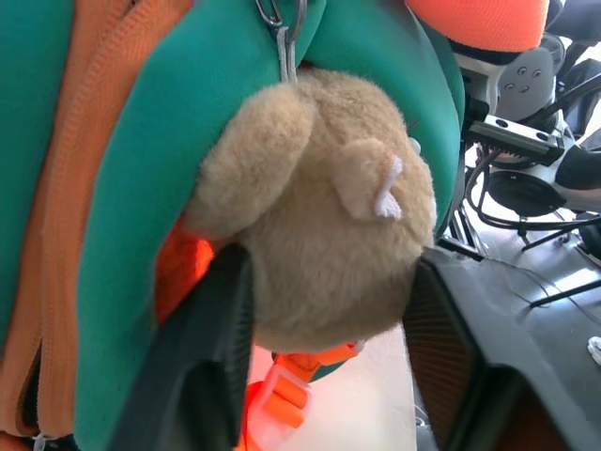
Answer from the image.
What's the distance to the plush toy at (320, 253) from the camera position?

8.6 centimetres

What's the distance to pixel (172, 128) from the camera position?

7.0 centimetres

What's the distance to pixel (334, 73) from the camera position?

9.2 centimetres

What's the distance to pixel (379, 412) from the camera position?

31.4 centimetres

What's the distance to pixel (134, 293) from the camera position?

7.7 centimetres

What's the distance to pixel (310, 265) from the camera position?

8.7 centimetres

